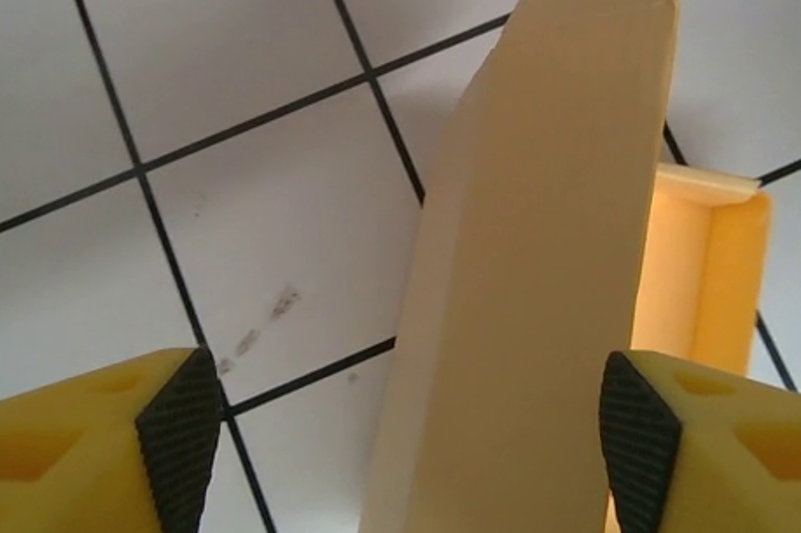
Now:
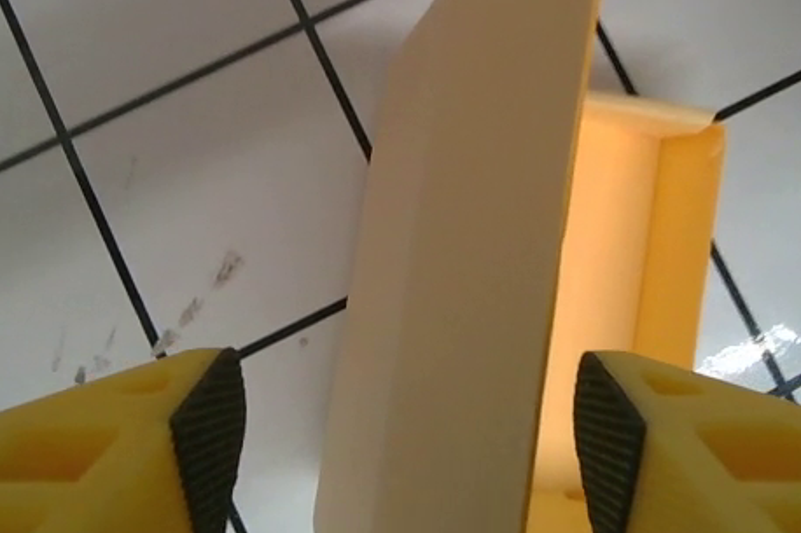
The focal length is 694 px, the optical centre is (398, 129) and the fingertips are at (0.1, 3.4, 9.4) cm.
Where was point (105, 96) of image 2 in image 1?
[182, 134]
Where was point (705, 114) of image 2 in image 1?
[751, 183]
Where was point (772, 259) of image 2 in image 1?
out of view
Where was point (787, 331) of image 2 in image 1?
out of view
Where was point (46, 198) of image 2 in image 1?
[118, 227]
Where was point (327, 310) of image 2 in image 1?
[377, 347]
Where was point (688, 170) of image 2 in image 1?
[735, 238]
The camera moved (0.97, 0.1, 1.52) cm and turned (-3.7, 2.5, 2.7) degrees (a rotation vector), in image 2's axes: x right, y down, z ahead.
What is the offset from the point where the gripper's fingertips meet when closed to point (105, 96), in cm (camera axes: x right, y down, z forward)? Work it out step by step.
In image 1: (182, 134)
Lens distortion: small
Without the rotation = (182, 134) rotated by (3.7, -2.5, -2.7) degrees = (147, 100)
Shift in x = 147 − 105 = 42 px
Pixels from centre = 147 − 398 = -251 px
Depth = (focal length × move right − pixels from centre × move ahead) / shift = (694 × 0.97 − (-251) × 1.52) / 42 = (673.18 − (-381.52)) / 42 = 1054.7 / 42 = 25.1 cm
Right of the camera = (x − centre x) × depth / focal length = (105 − 398) × 25.1 / 694 = -10.6 cm
Down from the camera = (y − centre y) × depth / focal length = (96 − 129) × 25.1 / 694 = -1.2 cm
From the fingertips = (right, down, depth) − fingertips = (-10.6, -1.2, 25.1) − (0.1, 3.4, 9.4) = (-10.7, -4.6, 15.7) cm
Between the fingers? no
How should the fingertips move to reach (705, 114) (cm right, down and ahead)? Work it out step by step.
In image 1: (751, 183)
Lens distortion: small
Without the rotation = (751, 183) rotated by (3.7, -2.5, -2.7) degrees = (714, 122)
Shift in x = 714 − 705 = 9 px, too small to triangulate
Depth by eye ≈ 22.0 cm
Right of the camera = (x − centre x) × depth / focal length = (705 − 398) × 22.0 / 694 = 9.7 cm
Down from the camera = (y − centre y) × depth / focal length = (114 − 129) × 22.0 / 694 = -0.5 cm
From the fingertips = (right, down, depth) − fingertips = (9.7, -0.5, 22.0) − (0.1, 3.4, 9.4) = (9.6, -3.9, 12.6) cm
Between the fingers? no
